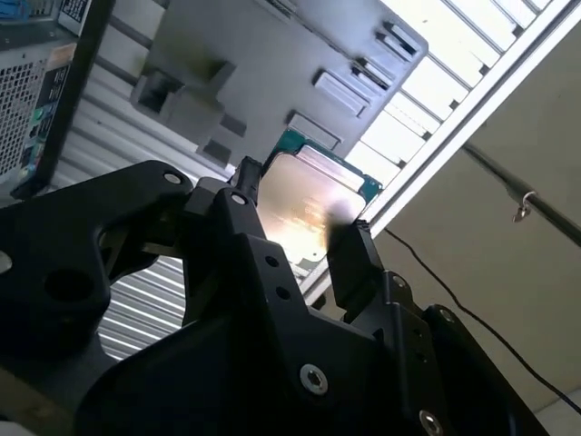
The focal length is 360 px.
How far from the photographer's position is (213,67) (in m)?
0.34

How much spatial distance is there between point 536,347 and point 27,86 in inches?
89.82

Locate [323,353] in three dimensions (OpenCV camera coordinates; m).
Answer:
(0.007, 0.026, 0.069)

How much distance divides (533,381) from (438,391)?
100.05 inches

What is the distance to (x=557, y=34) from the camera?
1.084 feet

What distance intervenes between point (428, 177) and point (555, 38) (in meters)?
0.17

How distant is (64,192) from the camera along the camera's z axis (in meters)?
0.08

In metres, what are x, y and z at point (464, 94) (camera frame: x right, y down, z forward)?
(0.178, -0.125, 0.364)

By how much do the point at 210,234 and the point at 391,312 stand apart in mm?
55

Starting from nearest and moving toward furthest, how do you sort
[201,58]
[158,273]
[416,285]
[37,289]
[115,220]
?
[37,289], [115,220], [201,58], [158,273], [416,285]

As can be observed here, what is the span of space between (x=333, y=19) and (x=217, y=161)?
0.547 ft

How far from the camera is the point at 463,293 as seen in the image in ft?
5.30

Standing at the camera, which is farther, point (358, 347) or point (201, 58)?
point (201, 58)

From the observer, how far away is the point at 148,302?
508mm

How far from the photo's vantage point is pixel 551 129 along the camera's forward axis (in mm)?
1230

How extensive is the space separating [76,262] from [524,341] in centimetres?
222.6

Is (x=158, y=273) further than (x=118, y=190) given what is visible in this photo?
Yes

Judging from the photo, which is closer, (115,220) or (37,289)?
(37,289)

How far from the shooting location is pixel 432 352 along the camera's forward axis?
87mm

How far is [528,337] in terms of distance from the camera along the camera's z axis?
5.873ft

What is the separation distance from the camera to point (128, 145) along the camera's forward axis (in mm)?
383

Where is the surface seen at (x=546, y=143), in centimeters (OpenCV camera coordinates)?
(90.9, -26.0, 125.6)

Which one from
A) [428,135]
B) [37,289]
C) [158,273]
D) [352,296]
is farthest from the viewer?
[158,273]
